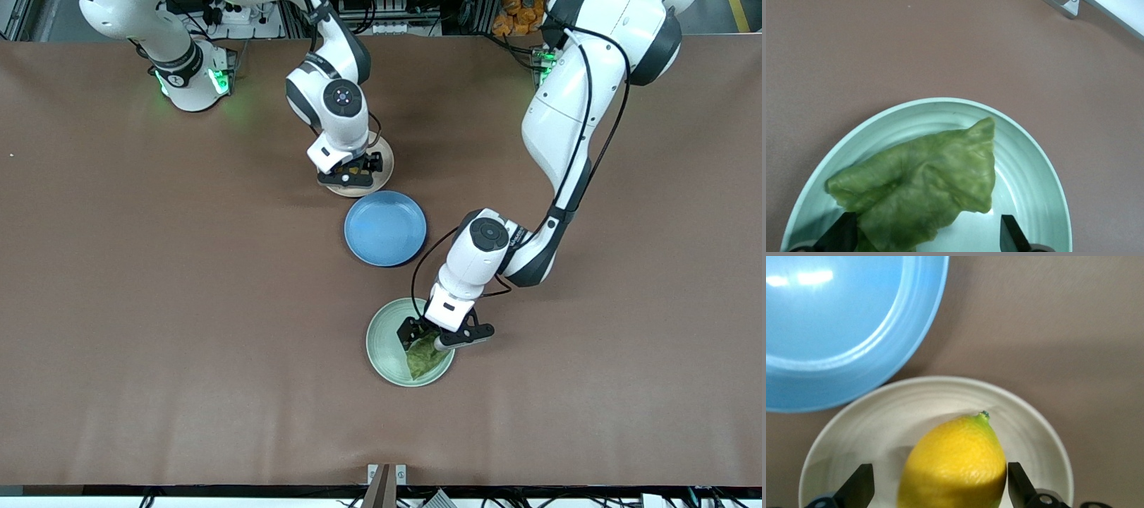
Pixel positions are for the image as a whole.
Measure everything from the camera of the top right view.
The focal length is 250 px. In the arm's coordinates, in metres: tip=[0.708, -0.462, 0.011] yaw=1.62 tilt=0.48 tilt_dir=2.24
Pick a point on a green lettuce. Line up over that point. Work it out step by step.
Green lettuce: at (924, 187)
Where the gripper would land: (929, 226)
Gap right in the image ≈ -0.007 m
Gap up in the image ≈ 0.026 m
Image right, in the arm's axes = (cos(yaw), sin(yaw)) = (cos(1.62), sin(1.62)) = (-0.049, 0.999)
Image up, in the arm's axes = (-sin(yaw), cos(yaw)) = (-0.999, -0.049)
Move = gap right * image right + gap up * image up = -0.007 * (-0.049, 0.999) + 0.026 * (-0.999, -0.049) = (-0.026, -0.008) m
New position = tip + move = (0.708, -0.462) + (-0.026, -0.008) = (0.682, -0.470) m
Length of the move = sqrt((-0.026)^2 + (-0.008)^2) = 0.027 m
Lined up before moving (within 0.02 m)? 0.027 >= 0.02, so no
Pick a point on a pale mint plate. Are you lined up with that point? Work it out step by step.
Pale mint plate: at (1037, 187)
Where the gripper would land: (929, 226)
Gap right in the image ≈ 0.094 m
Gap up in the image ≈ 0.022 m
Image right, in the arm's axes = (cos(yaw), sin(yaw)) = (cos(1.62), sin(1.62)) = (-0.049, 0.999)
Image up, in the arm's axes = (-sin(yaw), cos(yaw)) = (-0.999, -0.049)
Move = gap right * image right + gap up * image up = 0.094 * (-0.049, 0.999) + 0.022 * (-0.999, -0.049) = (-0.027, 0.093) m
New position = tip + move = (0.708, -0.462) + (-0.027, 0.093) = (0.681, -0.369) m
Length of the move = sqrt((-0.027)^2 + 0.093^2) = 0.097 m
Lined up (within 0.02 m)? 0.097 >= 0.02, so no
